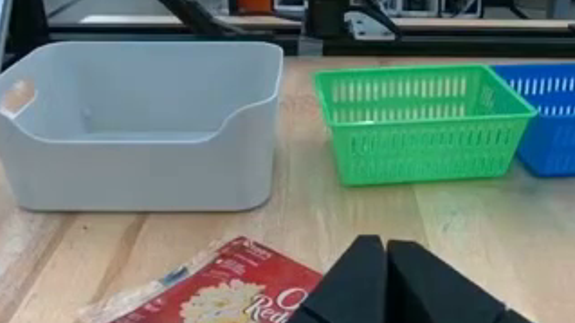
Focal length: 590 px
What's the camera's distance to the point at (204, 114)?
Options: 68.6 cm | 24.6 cm | 34.6 cm | 48.7 cm
48.7 cm
The point at (453, 49) closer than the point at (209, 201)?
Options: No | Yes
No
The point at (339, 224) or the point at (482, 4): which one is farther away from the camera?
Options: the point at (482, 4) | the point at (339, 224)
the point at (482, 4)
From the camera, how far is the point at (471, 138)?
Options: 40.9 cm | 8.9 cm | 24.6 cm | 14.8 cm
40.9 cm
how about the point at (566, 262), is it farther than 10 cm from the camera
Options: No | Yes
Yes
Give the 3D distance separating the point at (471, 138) and the point at (209, 201).
Options: 11.6 cm | 18.9 cm
18.9 cm
